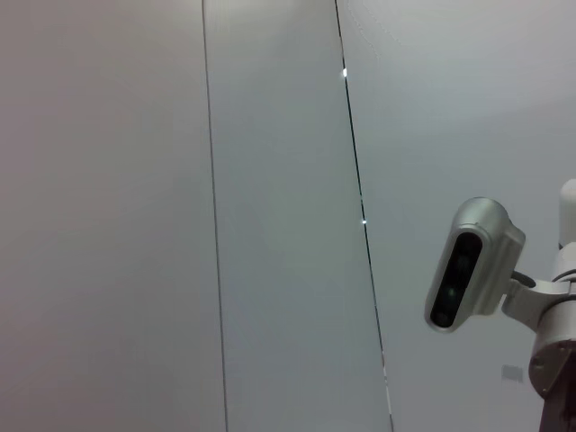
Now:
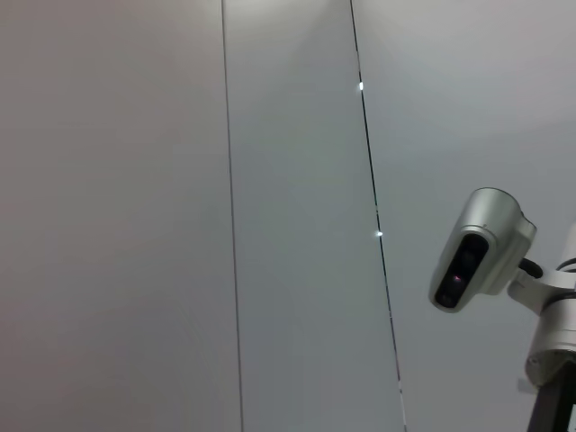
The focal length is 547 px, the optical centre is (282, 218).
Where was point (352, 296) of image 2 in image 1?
[337, 288]
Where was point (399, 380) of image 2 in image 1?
[384, 372]
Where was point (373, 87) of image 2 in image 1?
[356, 72]
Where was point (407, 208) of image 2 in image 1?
[392, 197]
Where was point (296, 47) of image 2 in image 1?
[277, 31]
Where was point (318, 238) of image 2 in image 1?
[301, 229]
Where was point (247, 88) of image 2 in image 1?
[227, 73]
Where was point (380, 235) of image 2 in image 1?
[364, 223]
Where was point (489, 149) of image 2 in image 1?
[475, 137]
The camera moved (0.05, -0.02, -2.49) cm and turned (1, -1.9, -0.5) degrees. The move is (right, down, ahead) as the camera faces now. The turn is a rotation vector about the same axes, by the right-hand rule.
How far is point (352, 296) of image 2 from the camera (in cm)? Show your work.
Same point in image 1: (337, 288)
Lens distortion: small
Corrected for the turn = (337, 288) rotated by (-1, 1.9, 0.5) degrees = (355, 299)
Disparity in x = 355 - 352 = 3 px, too small to triangulate
Estimated depth ~ 82.1 cm
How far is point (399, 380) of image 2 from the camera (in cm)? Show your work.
Same point in image 1: (384, 372)
Lens distortion: small
Corrected for the turn = (384, 372) rotated by (-1, 1.9, 0.5) degrees = (402, 384)
Disparity in y = 384 - 380 = 4 px, too small to triangulate
Estimated depth ~ 88.4 cm
